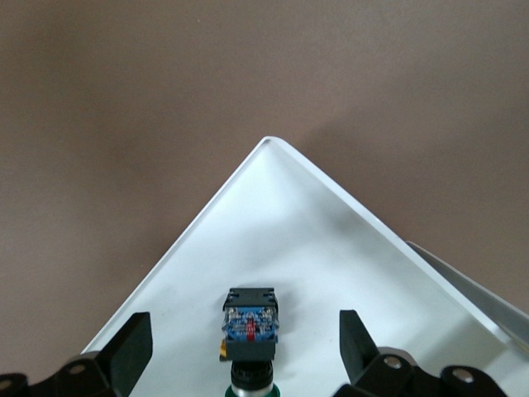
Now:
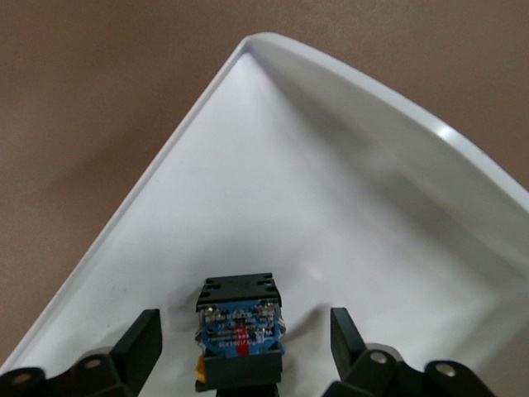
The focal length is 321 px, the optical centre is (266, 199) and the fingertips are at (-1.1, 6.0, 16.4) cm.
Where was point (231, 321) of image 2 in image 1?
[245, 319]
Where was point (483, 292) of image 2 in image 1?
[423, 312]
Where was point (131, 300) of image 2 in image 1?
[179, 299]
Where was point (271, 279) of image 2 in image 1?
[272, 293]
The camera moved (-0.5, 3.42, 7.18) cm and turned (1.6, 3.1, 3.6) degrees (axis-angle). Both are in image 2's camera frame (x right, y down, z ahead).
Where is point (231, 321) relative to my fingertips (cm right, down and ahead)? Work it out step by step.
Same point in image 1: (245, 319)
Lens distortion: small
Without the rotation = (245, 319) rotated by (-1.6, -3.1, -3.6) degrees = (235, 332)
Shift in y = 332 - 321 = 11 px
Pixels from centre = 332 - 199 = 133 px
Depth = (focal length × move down - pixels from centre × move ahead) / shift = (321 × 3.42 - 133 × 7.18) / 11 = (1097.82 - 954.94) / 11 = 142.88 / 11 = 13.0 cm
Right of the camera = (x - centre x) × depth / focal length = (231 - 266) × 13.0 / 321 = -1.4 cm
Down from the camera = (y - centre y) × depth / focal length = (321 - 199) × 13.0 / 321 = 4.9 cm
From the fingertips = (right, down, depth) - fingertips = (-1.4, 4.9, 13.0) - (-1.1, 6.0, 16.4) = (-0.3, -1.1, -3.4) cm
Would closing now pinch that exact spot? maybe
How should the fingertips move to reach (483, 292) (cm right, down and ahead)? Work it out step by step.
Same point in image 1: (423, 312)
Lens distortion: small
Without the rotation = (423, 312) rotated by (-1.6, -3.1, -3.6) degrees = (410, 310)
Shift in x = 410 - 483 = -73 px
Pixels from centre = 410 - 266 = 144 px
Depth = (focal length × move right - pixels from centre × move ahead) / shift = (321 × (-0.5) - 144 × 7.18) / (-73) = (-160.5 - 1033.92) / (-73) = -1194.42 / (-73) = 16.4 cm
Right of the camera ≈ 11.3 cm
Down from the camera ≈ 4.8 cm
From the fingertips = (right, down, depth) - fingertips = (11.3, 4.8, 16.4) - (-1.1, 6.0, 16.4) = (12.4, -1.2, 0.0) cm
Would closing now pinch that exact spot? no
